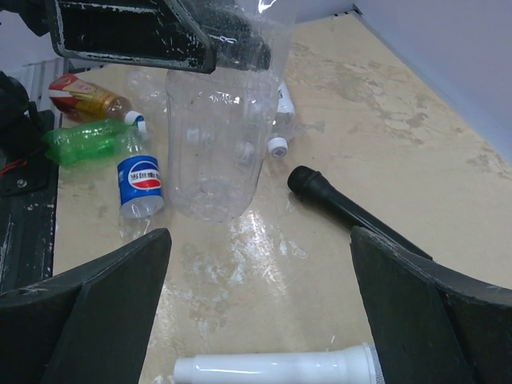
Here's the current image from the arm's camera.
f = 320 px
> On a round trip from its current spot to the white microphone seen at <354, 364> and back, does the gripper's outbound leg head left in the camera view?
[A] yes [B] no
[B] no
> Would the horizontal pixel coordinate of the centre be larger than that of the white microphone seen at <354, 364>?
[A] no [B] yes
[A] no
